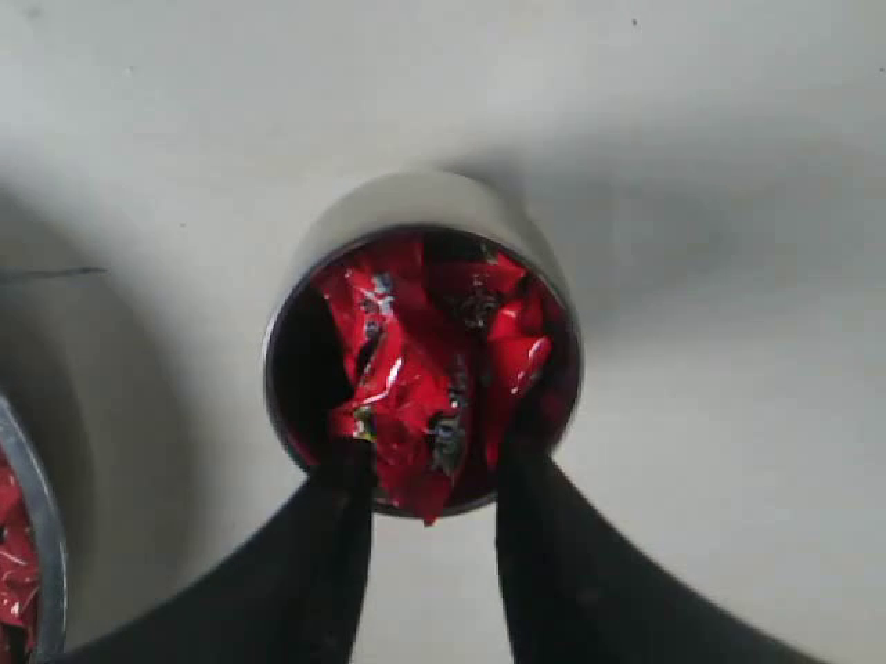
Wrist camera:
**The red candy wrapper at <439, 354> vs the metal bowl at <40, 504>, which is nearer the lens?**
The red candy wrapper.

